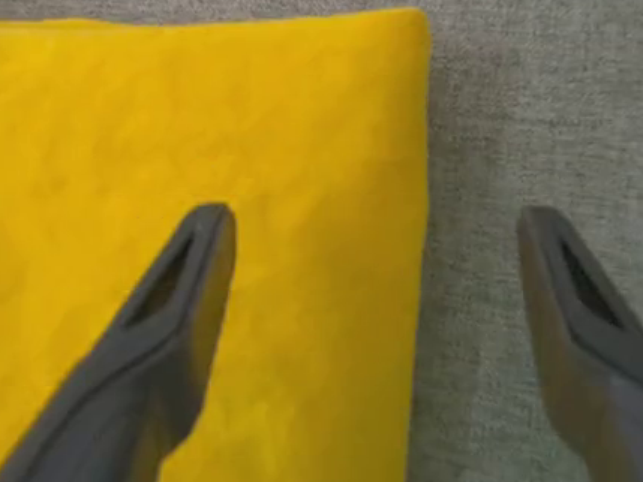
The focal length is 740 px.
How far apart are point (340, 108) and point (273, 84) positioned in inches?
0.51

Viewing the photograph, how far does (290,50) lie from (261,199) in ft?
0.088

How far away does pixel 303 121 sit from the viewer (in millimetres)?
126

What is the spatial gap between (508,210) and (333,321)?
3.9cm

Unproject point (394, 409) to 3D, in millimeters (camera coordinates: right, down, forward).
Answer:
(13, 28, 130)

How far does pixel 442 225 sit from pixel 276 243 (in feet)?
0.110

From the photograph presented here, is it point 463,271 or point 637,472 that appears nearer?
point 637,472

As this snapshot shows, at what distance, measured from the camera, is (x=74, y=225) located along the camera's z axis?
0.447 feet

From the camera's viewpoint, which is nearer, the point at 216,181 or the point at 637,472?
the point at 637,472

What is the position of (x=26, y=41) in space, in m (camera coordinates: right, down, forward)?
(-0.056, -0.038, 0.141)

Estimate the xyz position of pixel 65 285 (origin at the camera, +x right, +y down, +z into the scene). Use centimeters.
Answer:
(-4.5, 0.7, 13.7)

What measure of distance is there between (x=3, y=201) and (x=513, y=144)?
95mm

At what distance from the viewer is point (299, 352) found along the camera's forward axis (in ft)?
0.416

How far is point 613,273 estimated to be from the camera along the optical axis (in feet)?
0.424

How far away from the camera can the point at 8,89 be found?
14.0 centimetres

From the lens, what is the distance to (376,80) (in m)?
0.124

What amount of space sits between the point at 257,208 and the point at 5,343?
52 millimetres

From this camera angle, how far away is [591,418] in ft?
0.254

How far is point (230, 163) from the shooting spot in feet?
0.424

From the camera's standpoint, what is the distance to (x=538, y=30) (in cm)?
13.8
